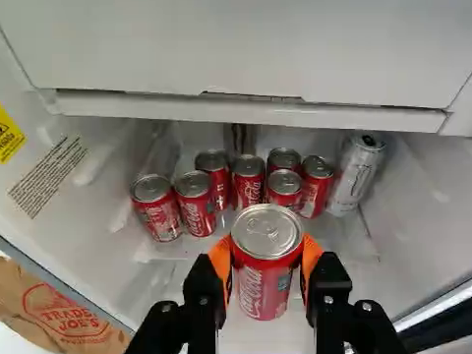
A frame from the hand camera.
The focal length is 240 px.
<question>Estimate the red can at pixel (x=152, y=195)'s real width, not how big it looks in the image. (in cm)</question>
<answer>5.5</answer>
